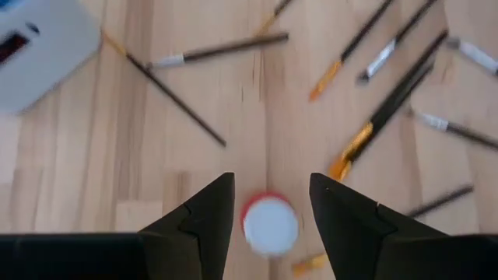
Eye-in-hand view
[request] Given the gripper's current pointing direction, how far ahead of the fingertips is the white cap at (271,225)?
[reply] 0.6 cm
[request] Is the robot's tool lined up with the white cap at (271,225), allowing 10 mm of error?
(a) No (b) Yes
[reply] a
